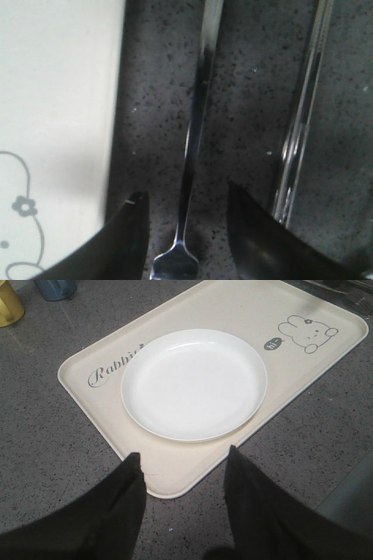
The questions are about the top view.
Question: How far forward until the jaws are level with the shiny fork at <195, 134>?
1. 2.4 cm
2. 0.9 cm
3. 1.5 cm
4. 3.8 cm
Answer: 4. 3.8 cm

